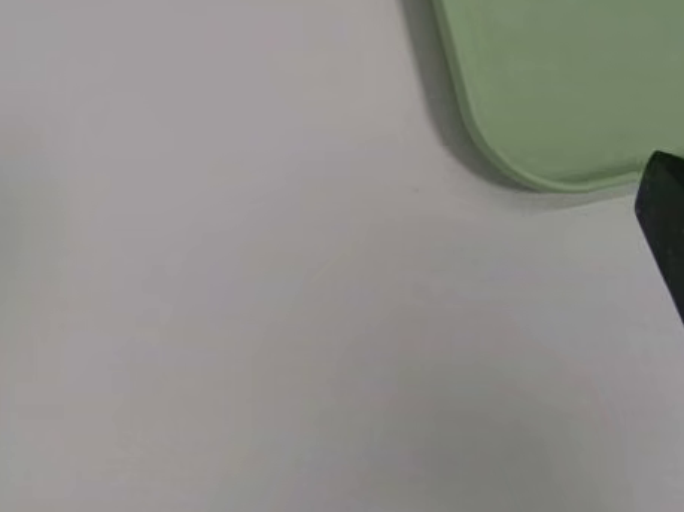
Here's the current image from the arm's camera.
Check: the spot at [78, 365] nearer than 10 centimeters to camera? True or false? false
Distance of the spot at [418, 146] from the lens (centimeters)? 31.7 centimeters
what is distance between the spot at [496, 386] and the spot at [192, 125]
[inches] 5.0 inches
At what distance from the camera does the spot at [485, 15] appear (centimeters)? 32.7 centimeters
